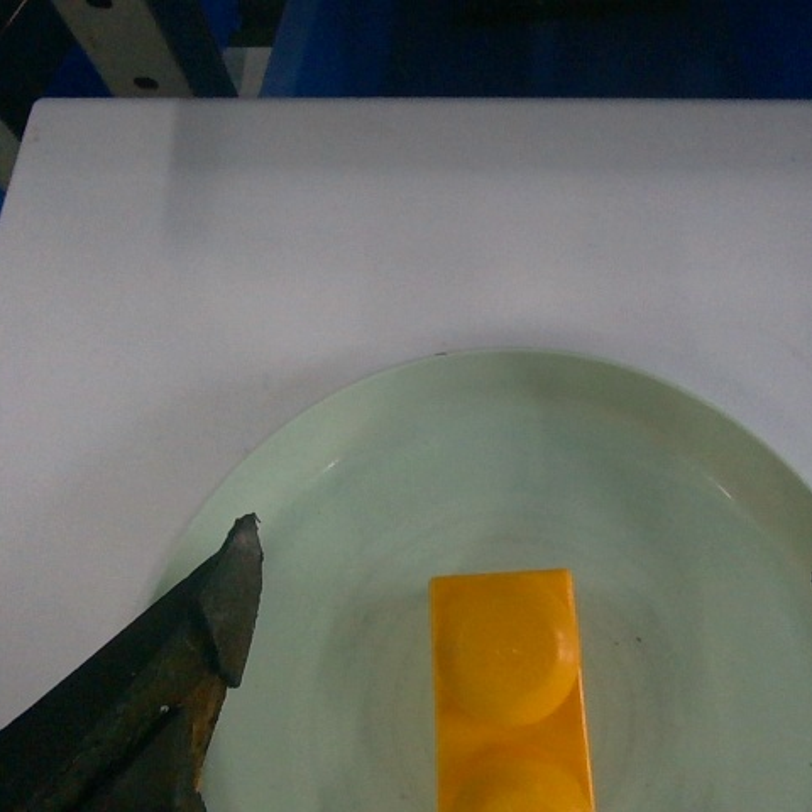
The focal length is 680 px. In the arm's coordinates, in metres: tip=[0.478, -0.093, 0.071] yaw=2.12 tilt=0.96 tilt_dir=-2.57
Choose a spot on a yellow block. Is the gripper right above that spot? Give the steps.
Yellow block: pixel (513, 753)
Spot straight below the gripper: (527, 588)
Error right in the image ≈ -0.003 m
Error up in the image ≈ -0.026 m
Image right, in the arm's axes = (cos(yaw), sin(yaw)) = (cos(2.12), sin(2.12)) = (-0.522, 0.853)
Image up, in the arm's axes = (-sin(yaw), cos(yaw)) = (-0.853, -0.522)
Move = error right × image right + error up × image up = -0.003 × (-0.522, 0.853) + (-0.026) × (-0.853, -0.522) = (0.024, 0.011) m
Target = tip + move = (0.478, -0.093) + (0.024, 0.011) = (0.502, -0.082) m
Distance to move = √(0.024² + 0.011²) = 0.026 m
Lined up (within 0.02 m)? 0.026 ≥ 0.02, so no
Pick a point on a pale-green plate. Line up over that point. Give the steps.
Pale-green plate: pixel (513, 457)
Spot straight below the gripper: (527, 588)
Error right in the image ≈ 0.000 m
Error up in the image ≈ 0.044 m
Image right, in the arm's axes = (cos(yaw), sin(yaw)) = (cos(2.12), sin(2.12)) = (-0.522, 0.853)
Image up, in the arm's axes = (-sin(yaw), cos(yaw)) = (-0.853, -0.522)
Move = error right × image right + error up × image up = 0.000 × (-0.522, 0.853) + 0.044 × (-0.853, -0.522) = (-0.038, -0.023) m
Target = tip + move = (0.478, -0.093) + (-0.038, -0.023) = (0.440, -0.116) m
Distance to move = √((-0.038)² + (-0.023)²) = 0.044 m
Lined up to begin with (within 0.02 m)? 0.044 ≥ 0.02, so no
